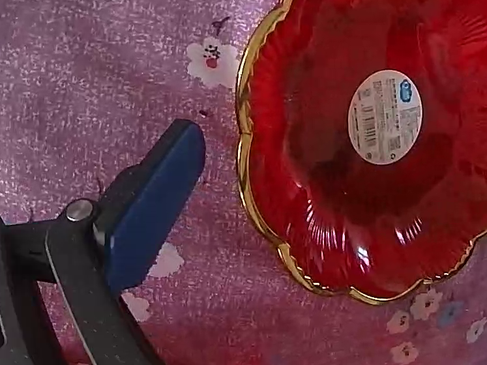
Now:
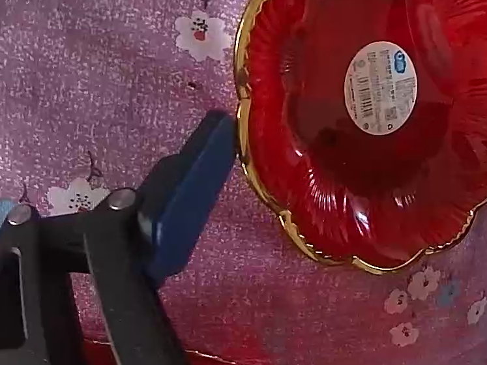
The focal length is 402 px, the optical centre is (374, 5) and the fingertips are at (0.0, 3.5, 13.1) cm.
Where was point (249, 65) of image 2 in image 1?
[251, 95]
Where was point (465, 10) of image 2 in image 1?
[475, 38]
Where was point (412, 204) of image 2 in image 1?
[412, 235]
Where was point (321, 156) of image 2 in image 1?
[322, 187]
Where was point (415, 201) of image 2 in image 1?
[416, 232]
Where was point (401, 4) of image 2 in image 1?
[411, 32]
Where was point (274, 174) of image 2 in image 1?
[273, 206]
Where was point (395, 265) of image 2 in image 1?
[392, 296]
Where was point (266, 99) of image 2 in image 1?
[268, 129]
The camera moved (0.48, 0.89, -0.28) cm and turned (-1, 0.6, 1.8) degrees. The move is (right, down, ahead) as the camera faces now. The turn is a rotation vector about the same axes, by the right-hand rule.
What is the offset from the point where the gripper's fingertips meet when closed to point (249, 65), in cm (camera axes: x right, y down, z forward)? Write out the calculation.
In image 1: (251, 95)
Lens distortion: too large to triangulate
Depth: about 11.7 cm
Right of the camera: about -3.8 cm
Down from the camera: about 1.8 cm
Offset = (right, down, depth) - fingertips = (-3.8, 1.8, 11.7) - (0.0, 3.5, 13.1) = (-3.8, -1.7, -1.4) cm
Would the fingertips close on that exact spot? no
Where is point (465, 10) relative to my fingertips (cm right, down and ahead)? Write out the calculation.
In image 1: (475, 38)
Lens distortion: small
Without the rotation = (475, 38) rotated by (1, -0.6, -1.8) degrees = (471, 28)
Disparity in y = 28 - 10 = 18 px
Pixels from centre = 28 - 5 = 23 px
Depth = (focal length * move down - pixels from centre * move ahead) / disparity = (402 * 0.89 - 23 * (-0.28)) / 18 = (357.78 - (-6.44)) / 18 = 364.22 / 18 = 20.2 cm
Right of the camera = (x - centre x) * depth / focal length = (465 - 374) * 20.2 / 402 = 4.6 cm
Down from the camera = (y - centre y) * depth / focal length = (10 - 5) * 20.2 / 402 = 0.3 cm
Offset = (right, down, depth) - fingertips = (4.6, 0.3, 20.2) - (0.0, 3.5, 13.1) = (4.6, -3.2, 7.1) cm
Would the fingertips close on that exact spot? no
